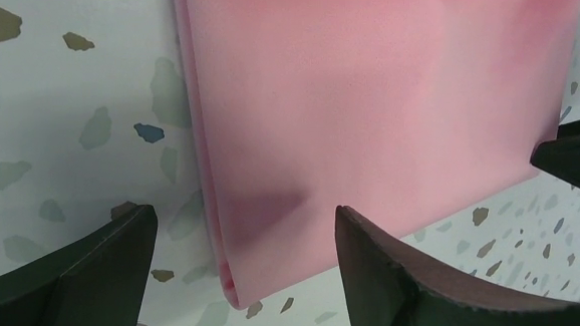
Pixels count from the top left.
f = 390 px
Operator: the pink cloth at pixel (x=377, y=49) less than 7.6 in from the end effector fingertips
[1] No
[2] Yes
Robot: [2] Yes
